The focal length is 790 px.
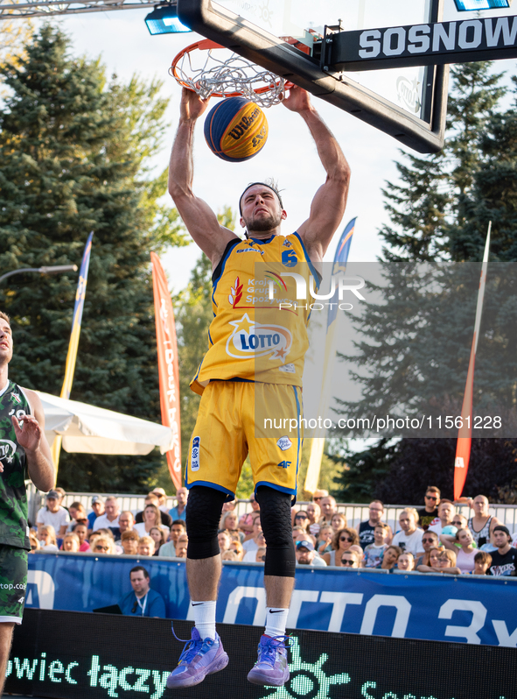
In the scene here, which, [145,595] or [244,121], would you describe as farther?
[145,595]

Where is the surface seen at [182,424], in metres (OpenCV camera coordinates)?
(-3.42, 3.36, 35.59)

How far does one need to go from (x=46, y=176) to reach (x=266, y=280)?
2667 centimetres

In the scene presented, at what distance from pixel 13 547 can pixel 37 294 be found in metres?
25.0

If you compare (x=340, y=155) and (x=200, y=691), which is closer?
(x=340, y=155)

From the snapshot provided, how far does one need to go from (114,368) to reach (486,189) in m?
15.0

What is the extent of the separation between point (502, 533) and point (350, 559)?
61.1 inches

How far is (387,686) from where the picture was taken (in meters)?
5.41

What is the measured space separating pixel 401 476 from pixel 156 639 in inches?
778

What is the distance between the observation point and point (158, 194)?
35625 mm

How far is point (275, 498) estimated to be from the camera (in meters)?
4.03

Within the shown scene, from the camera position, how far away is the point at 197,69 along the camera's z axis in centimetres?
446

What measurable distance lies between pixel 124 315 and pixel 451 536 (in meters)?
22.4

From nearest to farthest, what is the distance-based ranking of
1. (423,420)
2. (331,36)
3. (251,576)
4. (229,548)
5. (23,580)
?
(331,36) < (23,580) < (251,576) < (229,548) < (423,420)

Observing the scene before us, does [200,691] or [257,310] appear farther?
[200,691]

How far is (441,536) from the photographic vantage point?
8.79 m

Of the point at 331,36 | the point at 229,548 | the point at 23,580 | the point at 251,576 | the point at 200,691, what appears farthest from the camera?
the point at 229,548

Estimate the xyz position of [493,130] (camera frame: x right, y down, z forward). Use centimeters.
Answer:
(855, -793, 2881)

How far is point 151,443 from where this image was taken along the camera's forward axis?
1304 centimetres

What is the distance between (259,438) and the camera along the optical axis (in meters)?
4.05

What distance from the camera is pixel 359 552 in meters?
8.05

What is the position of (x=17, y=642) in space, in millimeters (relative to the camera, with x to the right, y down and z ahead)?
(-2051, 2495, 6762)

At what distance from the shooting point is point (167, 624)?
605 cm
